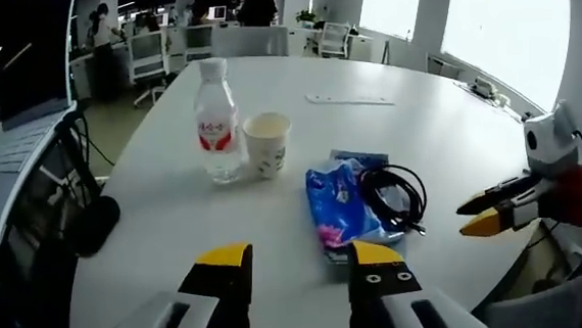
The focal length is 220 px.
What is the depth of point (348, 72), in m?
0.89
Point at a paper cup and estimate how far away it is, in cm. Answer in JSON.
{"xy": [268, 129], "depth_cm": 30.9}
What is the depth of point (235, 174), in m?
0.30
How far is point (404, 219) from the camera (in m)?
0.24
